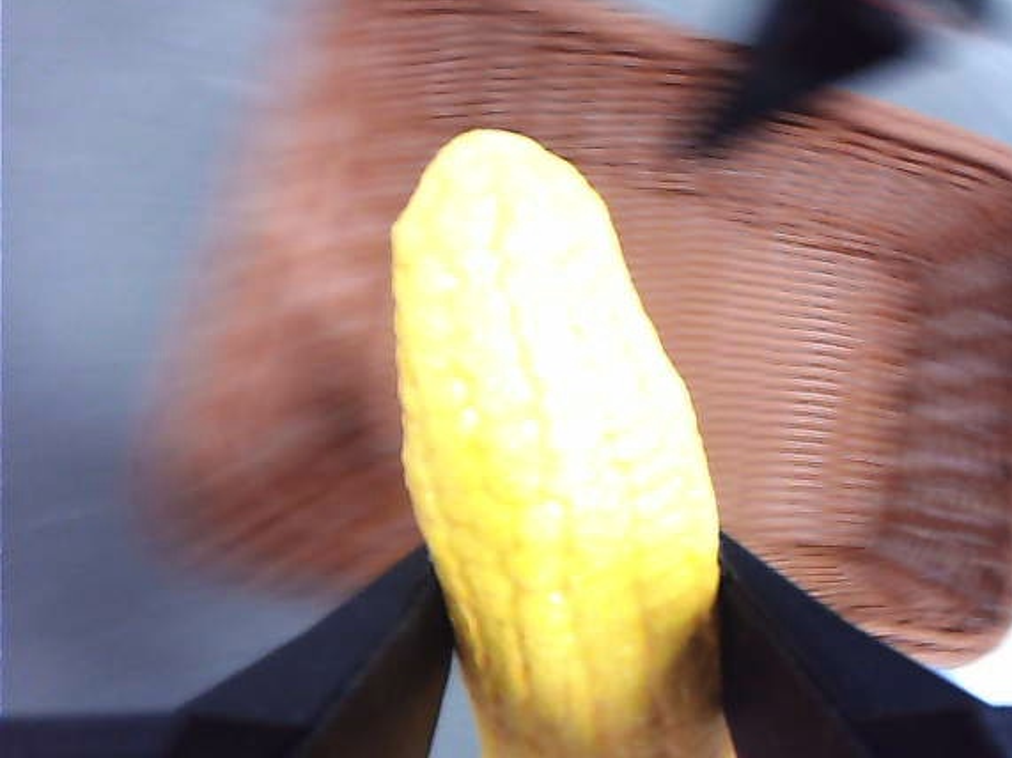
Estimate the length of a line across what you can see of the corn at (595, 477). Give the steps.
Actual size ≈ 5.1 cm
Opposite edges: (417, 519), (703, 452)
Apparent size = √((703 - 417)² + (519 - 452)²) = 294 px
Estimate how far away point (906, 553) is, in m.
0.345
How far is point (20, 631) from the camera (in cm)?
34.2
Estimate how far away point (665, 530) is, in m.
0.135
